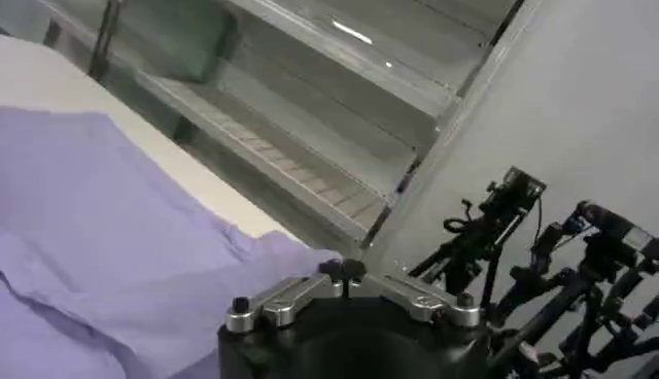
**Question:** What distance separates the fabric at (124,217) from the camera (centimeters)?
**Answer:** approx. 37.2 cm

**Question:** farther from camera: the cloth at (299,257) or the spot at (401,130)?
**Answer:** the spot at (401,130)

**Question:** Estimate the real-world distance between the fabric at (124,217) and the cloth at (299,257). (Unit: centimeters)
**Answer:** approx. 21.6 cm

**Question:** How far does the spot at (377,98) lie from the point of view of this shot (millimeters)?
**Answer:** approx. 1204 mm

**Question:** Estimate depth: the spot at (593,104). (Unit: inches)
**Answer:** approx. 44.9 in

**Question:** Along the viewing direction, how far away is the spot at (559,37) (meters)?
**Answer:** approx. 1.143 m

